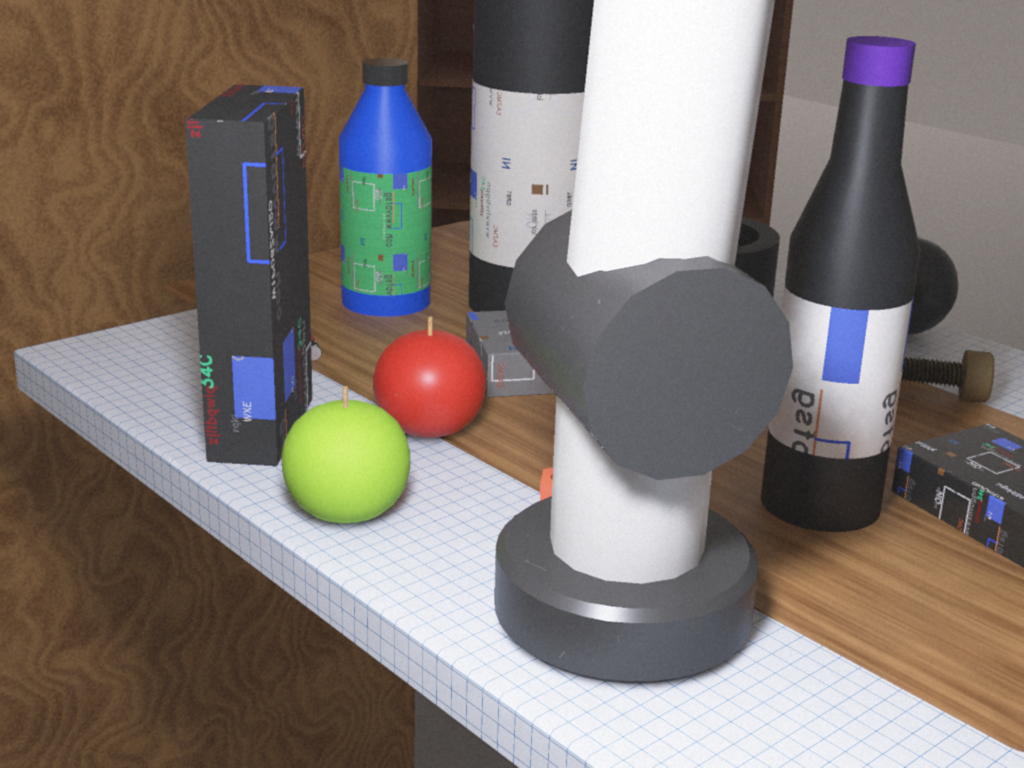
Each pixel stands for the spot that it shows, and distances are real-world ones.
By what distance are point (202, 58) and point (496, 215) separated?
1.390 feet

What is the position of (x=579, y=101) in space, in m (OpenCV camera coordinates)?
(0.043, -0.179, 0.877)

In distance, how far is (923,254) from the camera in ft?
2.961

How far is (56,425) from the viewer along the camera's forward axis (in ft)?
3.985

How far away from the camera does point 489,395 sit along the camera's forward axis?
2.670 feet

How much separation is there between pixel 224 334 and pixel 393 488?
124 millimetres

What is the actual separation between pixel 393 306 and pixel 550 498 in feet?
1.118

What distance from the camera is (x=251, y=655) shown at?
1.449 metres

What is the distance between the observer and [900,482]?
2.332ft

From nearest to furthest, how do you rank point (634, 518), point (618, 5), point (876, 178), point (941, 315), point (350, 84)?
point (618, 5) → point (634, 518) → point (876, 178) → point (941, 315) → point (350, 84)

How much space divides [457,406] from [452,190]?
2.023 metres

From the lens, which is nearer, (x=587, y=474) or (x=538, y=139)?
(x=587, y=474)

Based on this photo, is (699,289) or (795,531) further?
(795,531)

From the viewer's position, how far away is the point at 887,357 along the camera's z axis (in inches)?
25.41

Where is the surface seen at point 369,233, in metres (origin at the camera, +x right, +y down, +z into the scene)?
(-0.094, -0.099, 0.915)

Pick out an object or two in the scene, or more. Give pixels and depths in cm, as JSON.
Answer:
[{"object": "bottle", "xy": [848, 306], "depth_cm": 63.2}, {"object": "box", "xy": [251, 269], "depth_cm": 68.4}]

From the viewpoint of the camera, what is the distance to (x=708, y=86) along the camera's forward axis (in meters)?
0.484

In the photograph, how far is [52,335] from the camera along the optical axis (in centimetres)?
118.5
